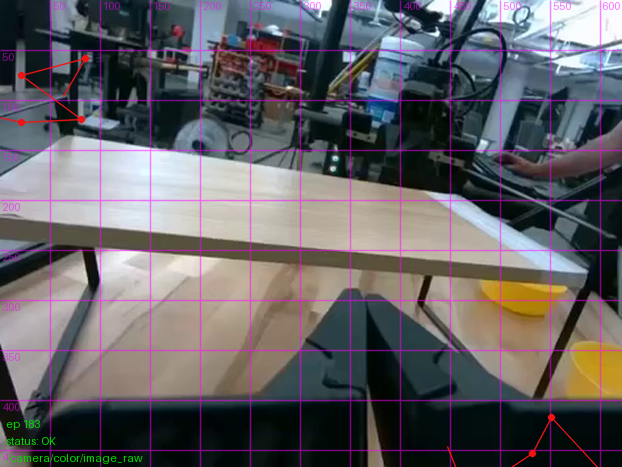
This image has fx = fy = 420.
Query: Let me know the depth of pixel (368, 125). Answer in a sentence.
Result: From the lens, pixel (368, 125) is about 0.623 m away.
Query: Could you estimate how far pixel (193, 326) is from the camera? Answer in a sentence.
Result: Pixel (193, 326) sits 0.395 m from the camera.
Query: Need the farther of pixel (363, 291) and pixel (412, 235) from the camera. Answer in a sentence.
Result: In this photo, of pixel (363, 291) and pixel (412, 235), the more distant one is pixel (363, 291).
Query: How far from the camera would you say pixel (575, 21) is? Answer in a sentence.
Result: The distance between the lens and pixel (575, 21) is 3.034 m.
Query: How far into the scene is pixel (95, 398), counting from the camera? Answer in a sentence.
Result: Looking through the camera, pixel (95, 398) is about 0.297 m away.
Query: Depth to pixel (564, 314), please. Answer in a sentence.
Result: The distance between the camera and pixel (564, 314) comes out to 0.588 m.
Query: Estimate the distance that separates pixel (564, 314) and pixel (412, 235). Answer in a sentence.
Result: The Euclidean distance from pixel (564, 314) to pixel (412, 235) measures 0.420 m.
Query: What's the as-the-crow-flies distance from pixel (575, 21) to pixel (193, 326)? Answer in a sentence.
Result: The distance separating pixel (575, 21) and pixel (193, 326) is roughly 3.759 m.
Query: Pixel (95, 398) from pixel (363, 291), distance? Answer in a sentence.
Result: Pixel (363, 291) lies at a distance from pixel (95, 398) of about 0.321 m.
